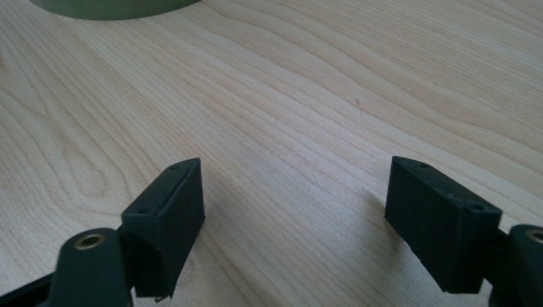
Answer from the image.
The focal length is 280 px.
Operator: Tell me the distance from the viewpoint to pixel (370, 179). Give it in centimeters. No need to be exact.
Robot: 11cm
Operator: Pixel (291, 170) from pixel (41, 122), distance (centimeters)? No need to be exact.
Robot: 12cm
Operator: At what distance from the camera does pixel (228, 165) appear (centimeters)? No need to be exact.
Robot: 12cm
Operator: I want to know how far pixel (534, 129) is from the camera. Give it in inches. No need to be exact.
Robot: 5in
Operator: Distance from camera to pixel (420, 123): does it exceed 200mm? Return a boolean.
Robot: false
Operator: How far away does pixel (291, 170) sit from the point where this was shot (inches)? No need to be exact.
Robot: 5in
